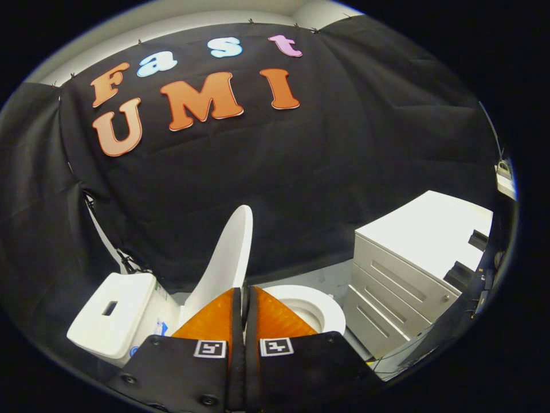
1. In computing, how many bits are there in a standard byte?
Eight bits
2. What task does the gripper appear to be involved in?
The gripper appears to be working at a toilet, possibly opening or closing its lid.
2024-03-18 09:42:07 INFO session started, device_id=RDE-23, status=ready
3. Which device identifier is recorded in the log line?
RDE-23
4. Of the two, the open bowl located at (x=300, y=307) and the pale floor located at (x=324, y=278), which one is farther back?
pale floor
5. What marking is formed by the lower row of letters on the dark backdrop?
The letters UMI
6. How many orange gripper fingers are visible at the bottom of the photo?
Two
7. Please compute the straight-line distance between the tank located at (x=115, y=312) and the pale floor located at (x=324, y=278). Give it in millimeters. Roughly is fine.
1714
